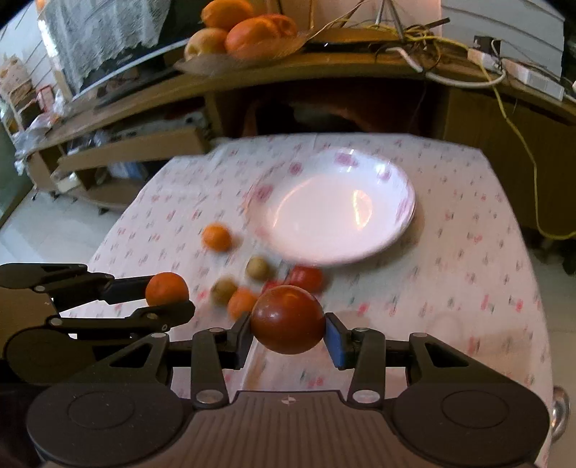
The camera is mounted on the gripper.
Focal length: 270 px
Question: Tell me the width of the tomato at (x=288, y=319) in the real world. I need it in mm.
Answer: ~36 mm.

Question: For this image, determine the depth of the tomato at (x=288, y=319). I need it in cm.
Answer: ~12.2 cm.

